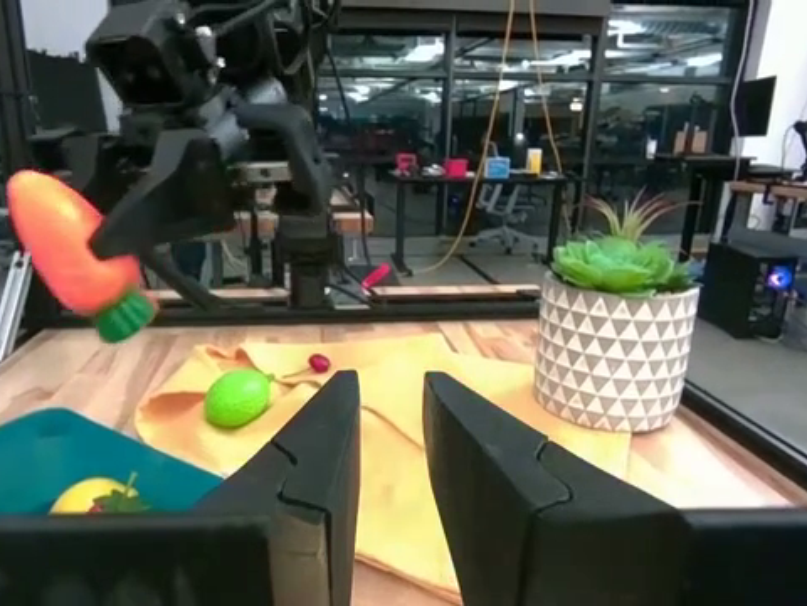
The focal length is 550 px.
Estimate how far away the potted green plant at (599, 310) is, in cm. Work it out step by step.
Physical size: about 12.4 cm
Opposite edges: (542, 305), (693, 319)
Size in pixels = sqrt((693 - 542)^2 + (319 - 305)^2) = 152 px
Depth = focal length * physical size / size in pixels = 550 * 12.4 / 152 = 44.9 cm
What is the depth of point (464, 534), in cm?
8.3
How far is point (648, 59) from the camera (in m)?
4.448
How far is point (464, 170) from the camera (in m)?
4.452
